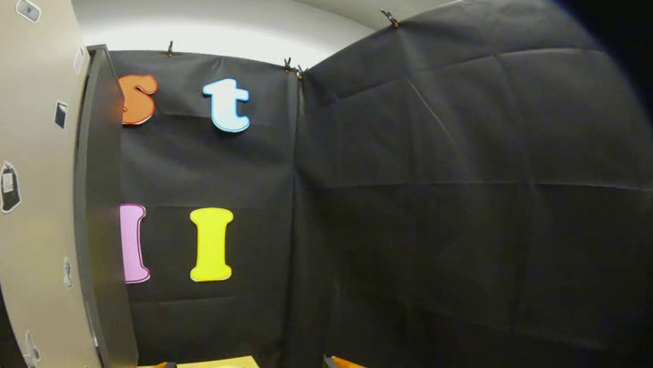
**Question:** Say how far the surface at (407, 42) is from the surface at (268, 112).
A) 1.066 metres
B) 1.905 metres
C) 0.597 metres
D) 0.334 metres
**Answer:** C) 0.597 metres

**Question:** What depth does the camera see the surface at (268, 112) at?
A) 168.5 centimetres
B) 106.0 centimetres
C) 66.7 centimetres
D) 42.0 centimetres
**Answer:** B) 106.0 centimetres

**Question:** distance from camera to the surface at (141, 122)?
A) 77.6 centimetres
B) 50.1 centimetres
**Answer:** A) 77.6 centimetres

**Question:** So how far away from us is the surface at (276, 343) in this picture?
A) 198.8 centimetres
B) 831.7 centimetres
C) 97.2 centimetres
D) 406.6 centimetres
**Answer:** C) 97.2 centimetres

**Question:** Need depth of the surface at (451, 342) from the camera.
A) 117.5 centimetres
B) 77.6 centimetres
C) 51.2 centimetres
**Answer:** C) 51.2 centimetres

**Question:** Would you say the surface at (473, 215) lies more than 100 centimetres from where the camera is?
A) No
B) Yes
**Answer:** A) No

